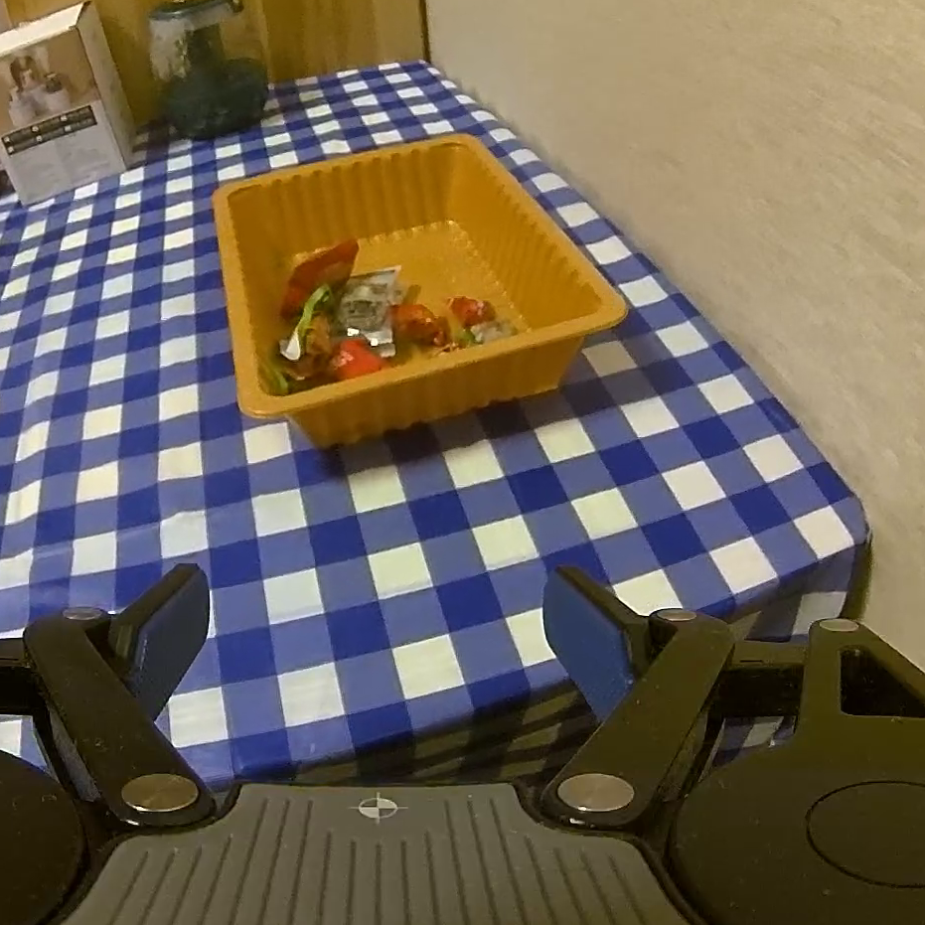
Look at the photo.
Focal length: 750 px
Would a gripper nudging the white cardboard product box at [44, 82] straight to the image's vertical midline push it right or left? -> right
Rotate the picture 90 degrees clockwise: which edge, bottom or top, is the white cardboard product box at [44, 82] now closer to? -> top
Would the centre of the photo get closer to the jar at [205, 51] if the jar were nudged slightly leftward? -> no
